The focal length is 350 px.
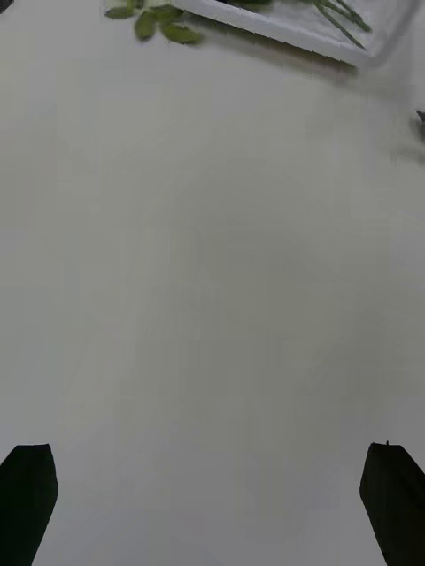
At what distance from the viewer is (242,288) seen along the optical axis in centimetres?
37.9

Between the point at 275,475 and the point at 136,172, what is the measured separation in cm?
36.1

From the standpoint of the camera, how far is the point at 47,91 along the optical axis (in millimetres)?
453

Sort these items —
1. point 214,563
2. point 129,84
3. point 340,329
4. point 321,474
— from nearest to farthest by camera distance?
point 214,563, point 321,474, point 340,329, point 129,84

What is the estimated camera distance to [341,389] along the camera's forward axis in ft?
1.151

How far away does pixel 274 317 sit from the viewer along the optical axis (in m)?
0.371

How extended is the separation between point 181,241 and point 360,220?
0.758 ft

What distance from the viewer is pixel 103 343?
336 millimetres

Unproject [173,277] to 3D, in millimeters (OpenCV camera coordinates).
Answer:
(-40, -6, 373)

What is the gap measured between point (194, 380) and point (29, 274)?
19.9cm

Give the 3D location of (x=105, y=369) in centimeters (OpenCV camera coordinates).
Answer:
(-9.9, 8.1, 32.7)

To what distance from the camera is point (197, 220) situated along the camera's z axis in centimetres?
40.6

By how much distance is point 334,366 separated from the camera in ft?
1.179

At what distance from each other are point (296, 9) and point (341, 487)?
0.724 meters

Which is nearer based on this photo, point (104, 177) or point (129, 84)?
point (104, 177)

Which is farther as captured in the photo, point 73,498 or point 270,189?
point 270,189

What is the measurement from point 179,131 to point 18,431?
1.269 ft

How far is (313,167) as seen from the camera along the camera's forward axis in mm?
465

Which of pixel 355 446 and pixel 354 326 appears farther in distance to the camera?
pixel 354 326

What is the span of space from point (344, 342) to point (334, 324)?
0.022 m

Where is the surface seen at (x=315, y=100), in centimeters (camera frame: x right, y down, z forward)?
(15.9, -27.7, 52.1)

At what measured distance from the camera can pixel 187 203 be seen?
0.413 metres

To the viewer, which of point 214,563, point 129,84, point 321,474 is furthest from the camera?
point 129,84
